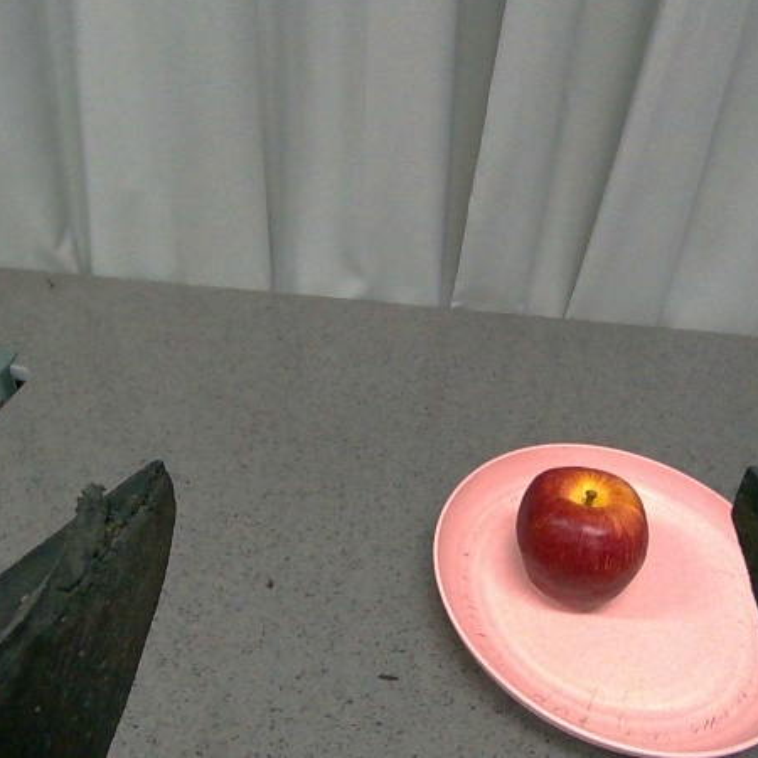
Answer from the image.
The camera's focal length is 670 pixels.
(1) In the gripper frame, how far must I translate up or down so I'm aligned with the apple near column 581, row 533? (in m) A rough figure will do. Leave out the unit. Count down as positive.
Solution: 0.21
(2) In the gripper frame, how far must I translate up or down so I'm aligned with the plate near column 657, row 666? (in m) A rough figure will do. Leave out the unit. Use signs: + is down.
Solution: 0.28
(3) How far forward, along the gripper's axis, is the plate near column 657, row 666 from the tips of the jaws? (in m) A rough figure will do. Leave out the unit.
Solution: 0.17
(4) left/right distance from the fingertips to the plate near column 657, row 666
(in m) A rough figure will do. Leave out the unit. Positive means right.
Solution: 0.15
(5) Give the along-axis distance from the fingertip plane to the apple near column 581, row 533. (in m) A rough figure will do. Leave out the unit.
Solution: 0.20
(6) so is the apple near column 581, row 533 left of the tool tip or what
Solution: no
